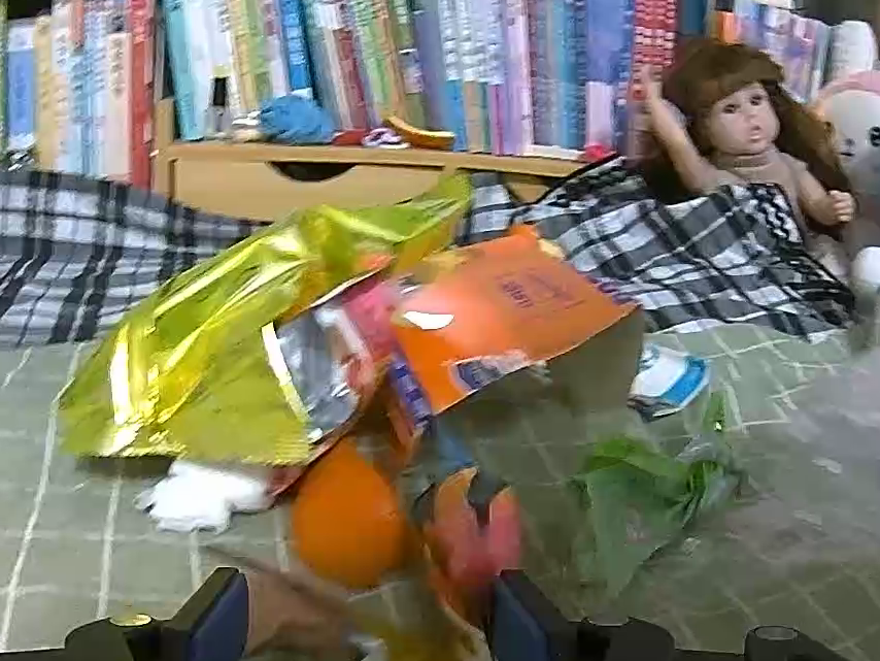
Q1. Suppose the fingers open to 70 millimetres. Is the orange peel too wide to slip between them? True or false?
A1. False

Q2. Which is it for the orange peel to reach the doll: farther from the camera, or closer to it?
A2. Farther

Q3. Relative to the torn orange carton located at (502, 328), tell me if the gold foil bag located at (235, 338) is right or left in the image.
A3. Left

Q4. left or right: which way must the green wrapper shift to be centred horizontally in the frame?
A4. Left

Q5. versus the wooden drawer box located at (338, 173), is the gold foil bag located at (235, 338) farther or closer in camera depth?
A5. Closer

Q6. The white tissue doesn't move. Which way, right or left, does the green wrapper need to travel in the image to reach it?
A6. Left

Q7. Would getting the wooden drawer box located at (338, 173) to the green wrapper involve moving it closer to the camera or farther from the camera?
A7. Closer

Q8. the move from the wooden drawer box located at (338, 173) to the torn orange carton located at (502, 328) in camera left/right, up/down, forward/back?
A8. Right 77 millimetres, down 169 millimetres, back 366 millimetres

